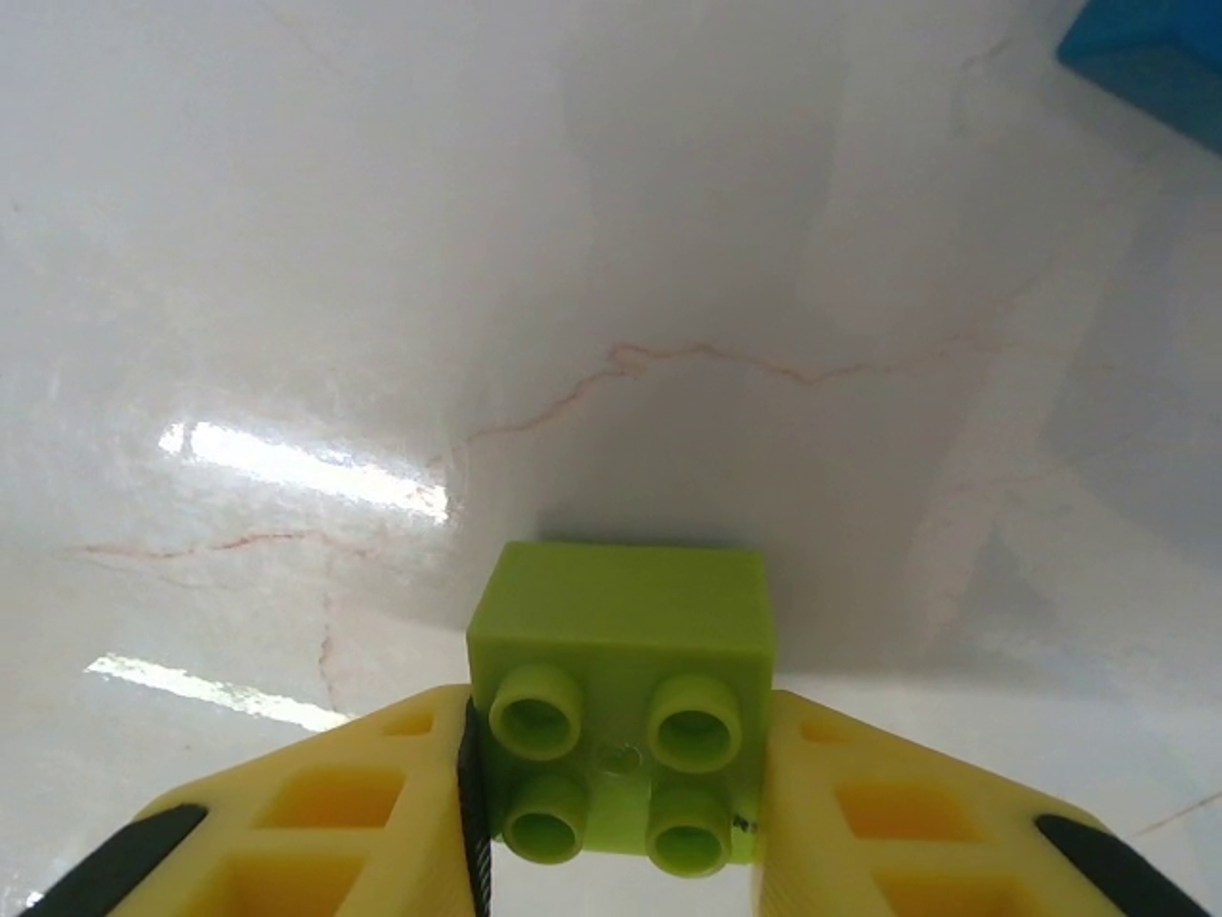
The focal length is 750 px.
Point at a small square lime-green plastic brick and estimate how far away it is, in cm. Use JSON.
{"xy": [621, 660], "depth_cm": 7.7}
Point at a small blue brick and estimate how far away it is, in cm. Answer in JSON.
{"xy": [1152, 52], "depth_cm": 6.1}
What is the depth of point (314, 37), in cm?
7.7
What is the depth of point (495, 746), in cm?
8.2
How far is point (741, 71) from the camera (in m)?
0.075
